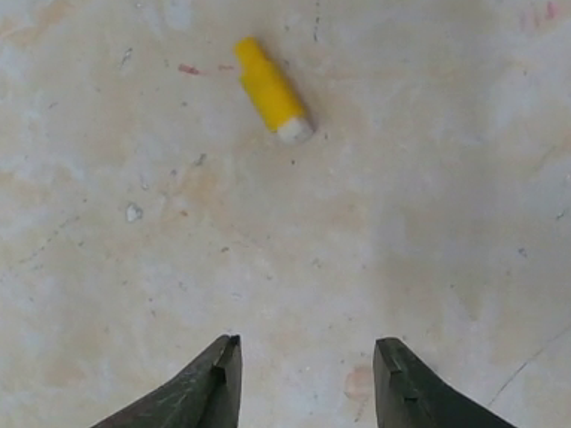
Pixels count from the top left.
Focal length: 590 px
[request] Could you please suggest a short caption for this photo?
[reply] Yellow object before an open gripper
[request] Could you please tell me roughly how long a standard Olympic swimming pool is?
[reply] 50 metres
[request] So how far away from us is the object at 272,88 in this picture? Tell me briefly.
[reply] 20.8 centimetres or so.
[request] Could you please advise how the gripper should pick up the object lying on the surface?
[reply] Line the jaws up across its narrow width and close them gently around the middle of its body.
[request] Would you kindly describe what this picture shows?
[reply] A small yellow object with a whitish end lies on a worn, stained pale surface, with two dark gripper fingers visible at the bottom edge.
